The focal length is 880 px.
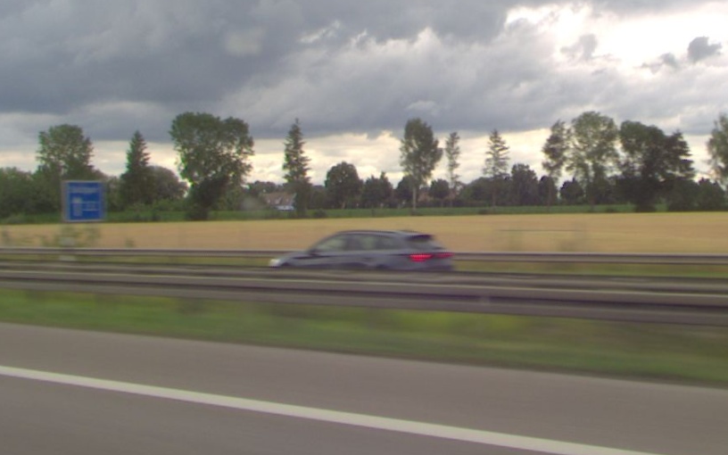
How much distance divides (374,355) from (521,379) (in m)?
2.29

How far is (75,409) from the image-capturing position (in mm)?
7578

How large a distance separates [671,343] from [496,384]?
532 cm

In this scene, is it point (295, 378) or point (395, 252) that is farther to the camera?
point (395, 252)

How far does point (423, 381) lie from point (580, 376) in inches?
62.9

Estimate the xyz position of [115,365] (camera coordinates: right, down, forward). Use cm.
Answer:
(-269, 145, 1001)

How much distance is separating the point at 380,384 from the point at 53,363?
410cm

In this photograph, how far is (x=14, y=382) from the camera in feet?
29.8

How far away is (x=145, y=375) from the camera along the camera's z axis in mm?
9263

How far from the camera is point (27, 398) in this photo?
8.23 metres

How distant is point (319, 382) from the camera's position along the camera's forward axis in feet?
28.6

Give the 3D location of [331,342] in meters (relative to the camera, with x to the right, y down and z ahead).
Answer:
(-0.38, 1.38, 11.12)

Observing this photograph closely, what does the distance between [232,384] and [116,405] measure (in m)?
1.23

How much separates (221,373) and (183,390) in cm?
101

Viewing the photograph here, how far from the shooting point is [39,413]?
24.6 feet

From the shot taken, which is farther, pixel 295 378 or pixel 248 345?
pixel 248 345

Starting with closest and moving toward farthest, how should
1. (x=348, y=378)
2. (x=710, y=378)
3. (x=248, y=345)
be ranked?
(x=710, y=378), (x=348, y=378), (x=248, y=345)

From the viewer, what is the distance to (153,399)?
800 cm

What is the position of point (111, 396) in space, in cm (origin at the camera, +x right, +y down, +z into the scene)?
(-223, 145, 817)

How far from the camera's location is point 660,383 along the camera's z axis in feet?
27.0

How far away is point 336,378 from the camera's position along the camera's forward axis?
349 inches

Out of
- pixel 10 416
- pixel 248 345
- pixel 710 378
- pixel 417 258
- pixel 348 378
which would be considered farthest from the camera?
pixel 417 258
